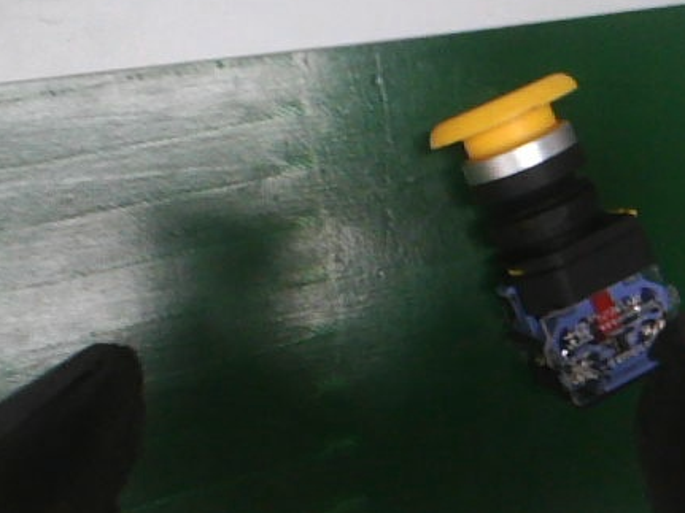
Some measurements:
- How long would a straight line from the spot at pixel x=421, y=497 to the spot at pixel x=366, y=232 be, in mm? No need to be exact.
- The distance is about 71 millimeters.
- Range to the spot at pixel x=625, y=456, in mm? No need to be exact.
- Depth: 210 millimeters.
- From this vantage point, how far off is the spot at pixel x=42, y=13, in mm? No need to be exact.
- It's 197 millimeters away.
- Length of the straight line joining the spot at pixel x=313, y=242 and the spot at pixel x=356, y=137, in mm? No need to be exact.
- 30 millimeters
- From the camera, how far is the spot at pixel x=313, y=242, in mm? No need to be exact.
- It's 204 millimeters away.
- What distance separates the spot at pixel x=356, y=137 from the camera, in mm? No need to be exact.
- The spot at pixel x=356, y=137 sits about 205 millimeters away.
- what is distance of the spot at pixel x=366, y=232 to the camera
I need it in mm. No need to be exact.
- It's about 206 millimeters away.
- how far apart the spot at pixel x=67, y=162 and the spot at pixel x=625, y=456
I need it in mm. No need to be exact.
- The distance is about 164 millimeters.
